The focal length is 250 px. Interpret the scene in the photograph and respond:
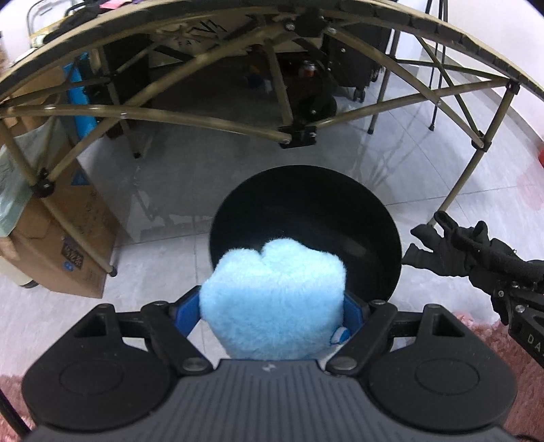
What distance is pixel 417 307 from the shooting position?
1.634 feet

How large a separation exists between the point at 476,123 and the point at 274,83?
1.427 m

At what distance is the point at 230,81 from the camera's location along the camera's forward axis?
1.054 metres

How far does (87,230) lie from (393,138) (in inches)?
39.74

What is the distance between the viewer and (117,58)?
0.489 meters

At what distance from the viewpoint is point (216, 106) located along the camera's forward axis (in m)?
0.919

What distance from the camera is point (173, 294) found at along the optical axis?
51.4cm

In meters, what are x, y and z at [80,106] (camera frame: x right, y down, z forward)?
(-0.213, -0.137, 0.201)

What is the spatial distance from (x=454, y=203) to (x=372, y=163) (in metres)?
0.314

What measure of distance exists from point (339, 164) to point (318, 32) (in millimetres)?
574

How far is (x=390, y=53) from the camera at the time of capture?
56.3cm

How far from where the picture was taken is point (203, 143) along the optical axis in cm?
78.5

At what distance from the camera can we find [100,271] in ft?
1.635

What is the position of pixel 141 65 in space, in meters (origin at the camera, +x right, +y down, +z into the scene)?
(-0.367, -0.464, 0.548)

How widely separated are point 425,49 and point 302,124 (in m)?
0.472

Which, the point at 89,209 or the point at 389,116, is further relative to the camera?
the point at 389,116

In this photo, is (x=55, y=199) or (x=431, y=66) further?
(x=431, y=66)

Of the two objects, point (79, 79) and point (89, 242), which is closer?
point (89, 242)

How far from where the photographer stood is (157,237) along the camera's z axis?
23.29 inches

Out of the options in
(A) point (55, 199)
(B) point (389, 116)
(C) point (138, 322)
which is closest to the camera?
(C) point (138, 322)

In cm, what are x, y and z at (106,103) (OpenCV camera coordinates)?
(-59.4, -45.1, 69.9)

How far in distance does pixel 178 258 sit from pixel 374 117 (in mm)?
768

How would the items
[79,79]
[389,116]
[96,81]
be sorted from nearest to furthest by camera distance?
1. [96,81]
2. [79,79]
3. [389,116]
